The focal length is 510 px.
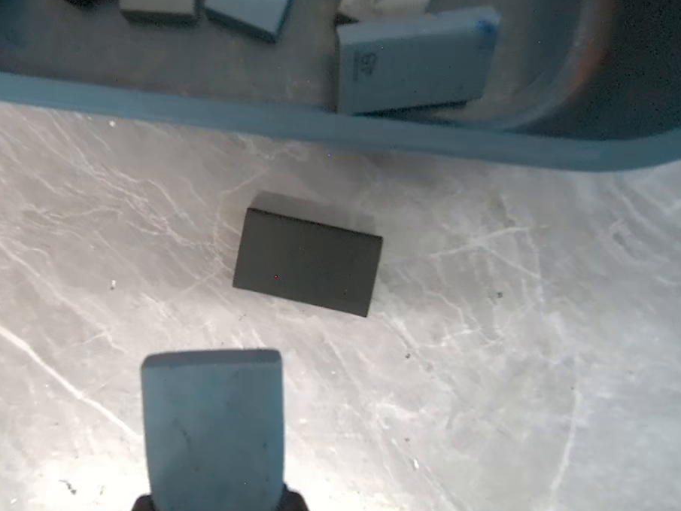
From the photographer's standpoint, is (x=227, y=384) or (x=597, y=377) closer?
(x=227, y=384)

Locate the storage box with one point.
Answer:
(219, 116)

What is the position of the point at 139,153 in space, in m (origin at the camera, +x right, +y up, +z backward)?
(-0.070, 0.033, -0.163)

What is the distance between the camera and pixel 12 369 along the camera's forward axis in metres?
0.162

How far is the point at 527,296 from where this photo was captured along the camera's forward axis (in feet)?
0.605

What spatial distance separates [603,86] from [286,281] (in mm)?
107

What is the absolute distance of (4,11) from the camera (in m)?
0.150

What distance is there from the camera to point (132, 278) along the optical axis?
0.166 metres

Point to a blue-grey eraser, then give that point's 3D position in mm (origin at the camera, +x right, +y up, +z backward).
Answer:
(211, 417), at (-22, -25, -84)

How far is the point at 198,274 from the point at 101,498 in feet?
0.274

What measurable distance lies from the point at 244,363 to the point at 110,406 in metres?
0.110

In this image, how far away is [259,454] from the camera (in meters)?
0.086

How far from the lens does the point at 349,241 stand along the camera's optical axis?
16.6 cm

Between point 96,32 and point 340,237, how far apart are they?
0.104m

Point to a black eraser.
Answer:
(307, 261)

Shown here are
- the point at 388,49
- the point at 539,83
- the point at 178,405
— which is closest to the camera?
the point at 178,405

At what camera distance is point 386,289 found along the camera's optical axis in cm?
17.8

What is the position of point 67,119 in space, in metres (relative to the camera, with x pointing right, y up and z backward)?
(-0.095, 0.044, -0.159)

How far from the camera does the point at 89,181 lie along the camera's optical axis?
0.530 feet

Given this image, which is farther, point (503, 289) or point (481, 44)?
point (503, 289)
